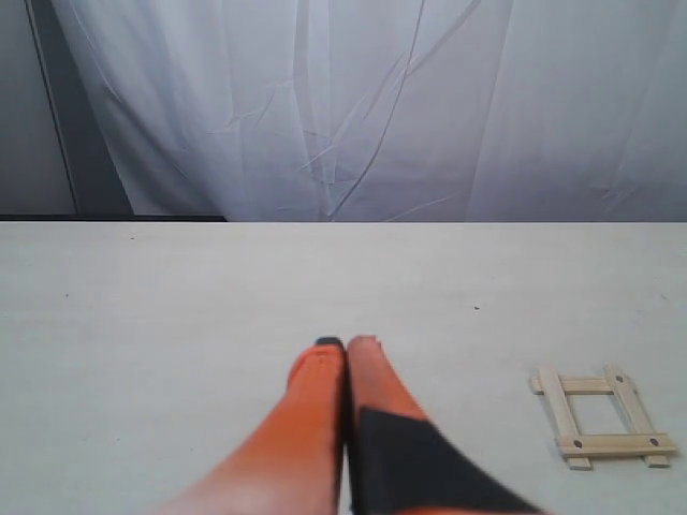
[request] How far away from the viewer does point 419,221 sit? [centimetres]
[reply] around 97.7 cm
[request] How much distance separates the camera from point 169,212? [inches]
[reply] around 42.9 in
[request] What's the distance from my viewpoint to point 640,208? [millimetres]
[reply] around 991 mm
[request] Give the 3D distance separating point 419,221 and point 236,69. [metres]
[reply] around 0.416 m
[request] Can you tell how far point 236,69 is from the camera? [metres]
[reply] around 0.801 m
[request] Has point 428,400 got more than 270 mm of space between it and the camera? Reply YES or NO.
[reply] YES
